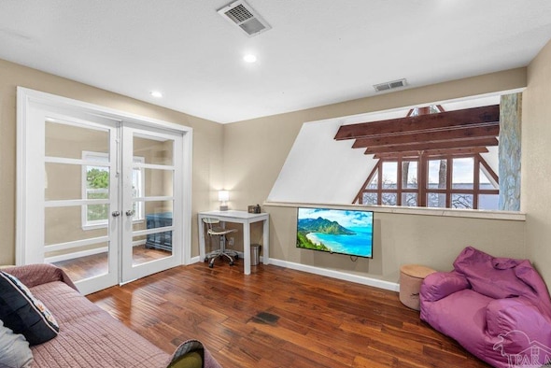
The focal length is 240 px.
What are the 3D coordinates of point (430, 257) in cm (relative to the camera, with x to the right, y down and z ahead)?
(187, 89, 285)

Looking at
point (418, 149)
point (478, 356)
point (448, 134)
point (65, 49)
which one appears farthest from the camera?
point (418, 149)

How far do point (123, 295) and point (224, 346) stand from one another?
173cm

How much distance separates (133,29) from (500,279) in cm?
381

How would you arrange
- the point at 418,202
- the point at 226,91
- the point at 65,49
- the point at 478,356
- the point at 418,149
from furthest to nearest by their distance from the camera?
the point at 418,202 > the point at 418,149 > the point at 226,91 > the point at 65,49 > the point at 478,356

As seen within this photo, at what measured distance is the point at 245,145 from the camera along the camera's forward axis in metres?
4.48

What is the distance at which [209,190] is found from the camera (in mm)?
4527

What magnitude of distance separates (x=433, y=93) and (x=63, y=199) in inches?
178

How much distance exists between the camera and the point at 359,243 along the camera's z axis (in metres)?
3.17

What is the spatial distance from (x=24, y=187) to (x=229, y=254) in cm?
281

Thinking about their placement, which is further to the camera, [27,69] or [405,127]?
[405,127]

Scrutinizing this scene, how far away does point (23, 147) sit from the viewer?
102 inches

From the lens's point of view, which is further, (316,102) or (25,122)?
(316,102)

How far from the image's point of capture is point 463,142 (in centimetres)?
482

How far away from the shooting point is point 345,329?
2275 millimetres

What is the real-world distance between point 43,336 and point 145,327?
1037 millimetres

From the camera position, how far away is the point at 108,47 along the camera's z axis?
218cm

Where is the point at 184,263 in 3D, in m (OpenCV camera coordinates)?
(-1.52, 1.34, 4.12)

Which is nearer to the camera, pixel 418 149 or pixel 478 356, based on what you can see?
pixel 478 356

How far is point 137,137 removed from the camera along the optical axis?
360cm

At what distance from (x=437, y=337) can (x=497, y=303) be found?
1.97 feet

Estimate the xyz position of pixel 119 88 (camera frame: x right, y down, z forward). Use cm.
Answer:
(-194, -119, 310)

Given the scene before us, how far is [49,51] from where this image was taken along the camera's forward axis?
230 centimetres
